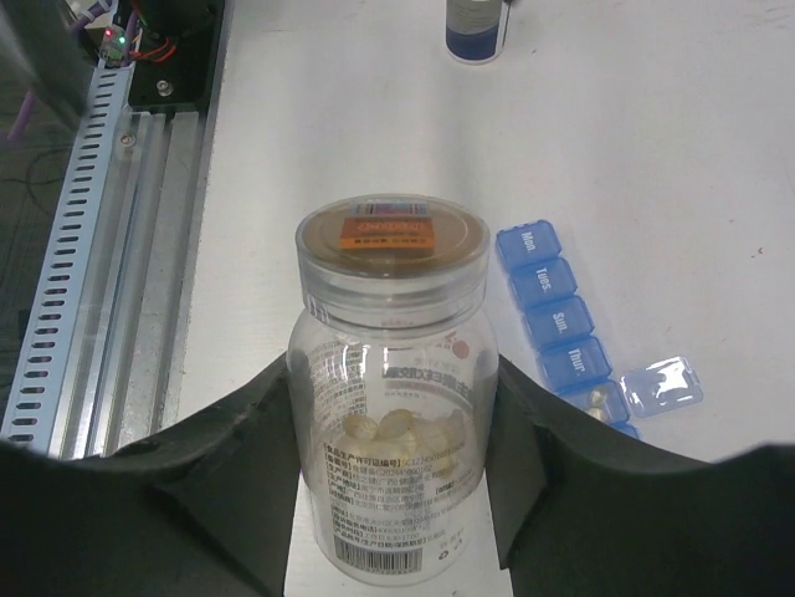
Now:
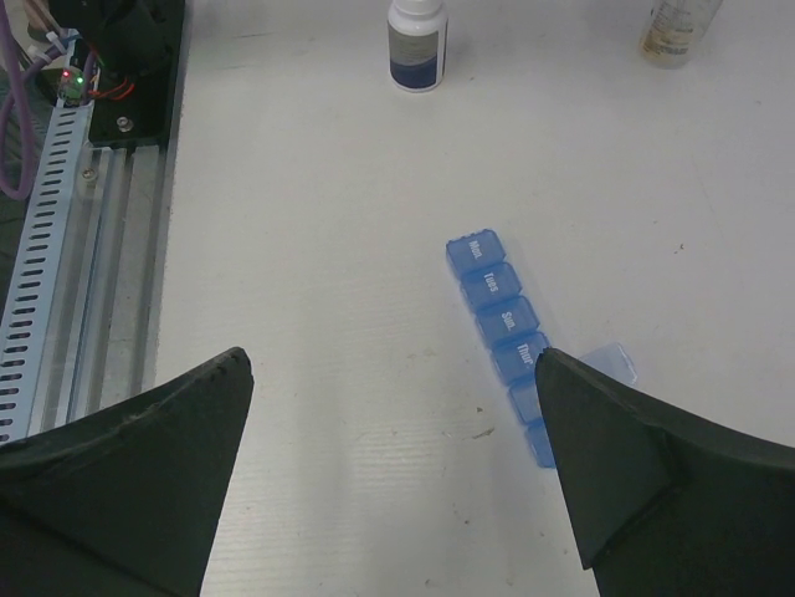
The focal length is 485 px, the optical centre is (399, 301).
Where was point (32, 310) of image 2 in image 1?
[67, 277]
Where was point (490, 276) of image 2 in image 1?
[542, 272]
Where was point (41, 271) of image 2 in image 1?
[77, 238]
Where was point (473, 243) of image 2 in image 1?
[527, 234]
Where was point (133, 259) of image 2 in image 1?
[168, 230]
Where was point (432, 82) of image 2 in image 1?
[491, 54]
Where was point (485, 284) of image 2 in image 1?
[536, 280]
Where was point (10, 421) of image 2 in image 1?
[42, 388]
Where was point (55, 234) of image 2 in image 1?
[91, 200]
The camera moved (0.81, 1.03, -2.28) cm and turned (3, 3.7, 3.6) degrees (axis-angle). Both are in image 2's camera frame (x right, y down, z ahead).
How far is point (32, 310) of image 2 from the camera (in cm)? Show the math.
Same point in image 1: (67, 277)
Lens distortion: small
Corrected for the turn = (67, 277) rotated by (-3, -3.7, -3.6) degrees = (19, 325)
Shift in y = 325 - 310 = 15 px
Pixels from centre = 325 - 301 = 24 px
Depth = (focal length * move down - pixels from centre * move ahead) / shift = (485 * 1.03 - 24 * (-2.28)) / 15 = (499.55 - (-54.72)) / 15 = 554.27 / 15 = 37.0 cm
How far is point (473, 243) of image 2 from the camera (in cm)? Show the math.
Same point in image 1: (527, 234)
Lens distortion: small
Corrected for the turn = (527, 234) rotated by (-3, -3.7, -3.6) degrees = (490, 254)
Shift in x = 490 - 473 = 17 px
Pixels from centre = 490 - 399 = 91 px
Depth = (focal length * move right - pixels from centre * move ahead) / shift = (485 * 0.81 - 91 * (-2.28)) / 17 = (392.85 - (-207.48)) / 17 = 600.33 / 17 = 35.3 cm
